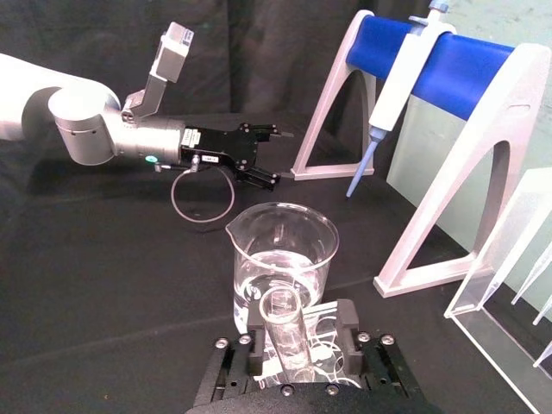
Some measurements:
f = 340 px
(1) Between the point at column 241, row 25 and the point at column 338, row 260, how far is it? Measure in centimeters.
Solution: About 60.0 cm apart.
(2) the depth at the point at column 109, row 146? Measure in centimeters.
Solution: 42.8 cm from the camera.
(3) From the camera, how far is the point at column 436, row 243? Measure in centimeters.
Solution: About 50.6 cm.
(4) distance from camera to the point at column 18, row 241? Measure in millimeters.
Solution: Depth: 428 mm.
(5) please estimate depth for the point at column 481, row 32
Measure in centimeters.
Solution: Somewhere near 72.2 cm.
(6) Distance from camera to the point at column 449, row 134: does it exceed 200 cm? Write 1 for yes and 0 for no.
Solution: 0
